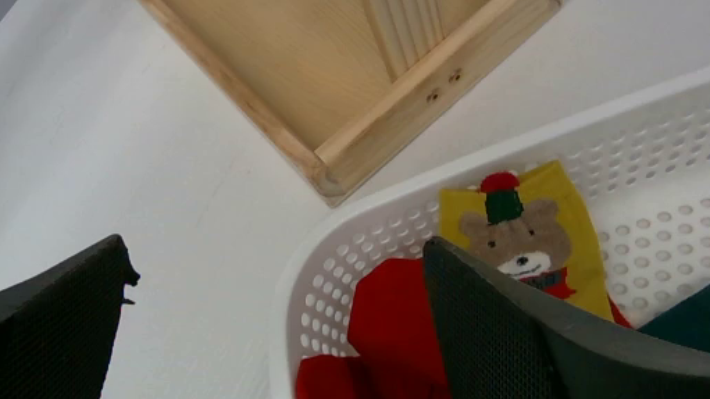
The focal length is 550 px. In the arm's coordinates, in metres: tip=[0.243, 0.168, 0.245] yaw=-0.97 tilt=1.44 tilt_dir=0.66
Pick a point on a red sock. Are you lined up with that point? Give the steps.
Red sock: pixel (400, 387)
Where the gripper would land if it went straight down: (411, 371)
Error right in the image ≈ -0.010 m
Error up in the image ≈ -0.004 m
Image right, in the arm's axes = (cos(yaw), sin(yaw)) = (cos(-0.97), sin(-0.97)) = (0.565, -0.825)
Image up, in the arm's axes = (-sin(yaw), cos(yaw)) = (0.825, 0.565)
Move = error right × image right + error up × image up = -0.010 × (0.565, -0.825) + (-0.004) × (0.825, 0.565) = (-0.009, 0.006) m
New position = tip + move = (0.243, 0.168) + (-0.009, 0.006) = (0.234, 0.174) m
Distance to move = √((-0.009)² + 0.006²) = 0.011 m
Lined up (within 0.02 m)? 0.011 < 0.02, so yes
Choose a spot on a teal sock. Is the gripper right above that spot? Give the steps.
Teal sock: pixel (692, 317)
Where the gripper would land if it went straight down: (411, 371)
Error right in the image ≈ 0.140 m
Error up in the image ≈ 0.017 m
Image right, in the arm's axes = (cos(yaw), sin(yaw)) = (cos(-0.97), sin(-0.97)) = (0.565, -0.825)
Image up, in the arm's axes = (-sin(yaw), cos(yaw)) = (0.825, 0.565)
Move = error right × image right + error up × image up = 0.140 × (0.565, -0.825) + 0.017 × (0.825, 0.565) = (0.093, -0.106) m
New position = tip + move = (0.243, 0.168) + (0.093, -0.106) = (0.336, 0.062) m
Distance to move = √(0.093² + (-0.106)²) = 0.141 m
Lined up (within 0.02 m)? 0.141 ≥ 0.02, so no
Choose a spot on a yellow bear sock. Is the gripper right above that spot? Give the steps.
Yellow bear sock: pixel (520, 242)
Where the gripper would land if it went straight down: (411, 371)
Error right in the image ≈ 0.068 m
Error up in the image ≈ 0.054 m
Image right, in the arm's axes = (cos(yaw), sin(yaw)) = (cos(-0.97), sin(-0.97)) = (0.565, -0.825)
Image up, in the arm's axes = (-sin(yaw), cos(yaw)) = (0.825, 0.565)
Move = error right × image right + error up × image up = 0.068 × (0.565, -0.825) + 0.054 × (0.825, 0.565) = (0.083, -0.026) m
New position = tip + move = (0.243, 0.168) + (0.083, -0.026) = (0.326, 0.142) m
Distance to move = √(0.083² + (-0.026)²) = 0.087 m
Lined up (within 0.02 m)? 0.087 ≥ 0.02, so no
